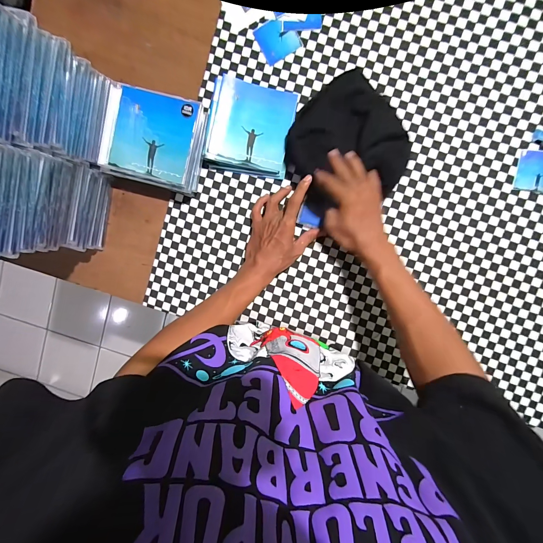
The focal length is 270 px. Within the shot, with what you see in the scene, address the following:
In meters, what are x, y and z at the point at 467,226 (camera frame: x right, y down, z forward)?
(0.325, -0.074, 0.444)

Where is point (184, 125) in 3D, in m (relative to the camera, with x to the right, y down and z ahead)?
(-0.133, -0.222, 0.408)

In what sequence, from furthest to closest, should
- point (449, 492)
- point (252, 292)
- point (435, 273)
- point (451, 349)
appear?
point (435, 273)
point (252, 292)
point (451, 349)
point (449, 492)

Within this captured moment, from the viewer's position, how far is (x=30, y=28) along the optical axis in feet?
0.95

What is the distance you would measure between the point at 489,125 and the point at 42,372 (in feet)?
7.18

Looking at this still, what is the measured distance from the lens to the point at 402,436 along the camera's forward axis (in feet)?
0.78

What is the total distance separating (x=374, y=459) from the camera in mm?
176

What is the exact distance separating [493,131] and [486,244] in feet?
0.59

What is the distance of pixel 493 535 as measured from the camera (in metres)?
0.16

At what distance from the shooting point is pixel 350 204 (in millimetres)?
380

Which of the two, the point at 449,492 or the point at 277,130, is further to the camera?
the point at 277,130

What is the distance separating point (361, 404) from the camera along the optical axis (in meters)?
0.24

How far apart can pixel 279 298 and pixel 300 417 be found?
0.26 metres

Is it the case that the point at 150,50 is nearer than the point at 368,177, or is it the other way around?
the point at 368,177

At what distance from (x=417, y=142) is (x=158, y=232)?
1.522 feet

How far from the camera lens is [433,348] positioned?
32.2 cm

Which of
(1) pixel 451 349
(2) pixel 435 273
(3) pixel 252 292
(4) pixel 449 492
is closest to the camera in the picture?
(4) pixel 449 492

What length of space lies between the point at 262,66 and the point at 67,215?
387 mm

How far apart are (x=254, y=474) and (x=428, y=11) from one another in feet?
2.11

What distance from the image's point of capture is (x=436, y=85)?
16.88 inches

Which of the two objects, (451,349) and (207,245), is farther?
(207,245)

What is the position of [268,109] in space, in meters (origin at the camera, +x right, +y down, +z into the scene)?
(-0.005, -0.261, 0.433)

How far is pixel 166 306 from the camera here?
0.49m
